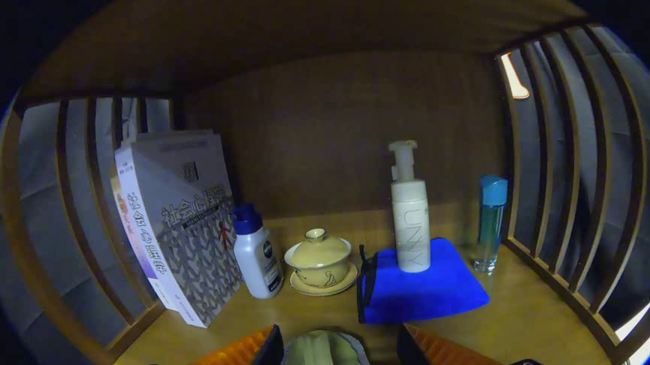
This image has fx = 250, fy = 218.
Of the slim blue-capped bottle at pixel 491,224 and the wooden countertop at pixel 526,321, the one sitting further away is the slim blue-capped bottle.
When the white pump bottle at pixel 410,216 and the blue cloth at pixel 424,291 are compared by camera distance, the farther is the white pump bottle.
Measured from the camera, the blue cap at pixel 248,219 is 26.7cm away.
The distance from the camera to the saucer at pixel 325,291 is 25.9cm.
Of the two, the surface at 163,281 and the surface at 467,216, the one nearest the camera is the surface at 163,281.
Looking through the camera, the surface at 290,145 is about 36.2cm away.
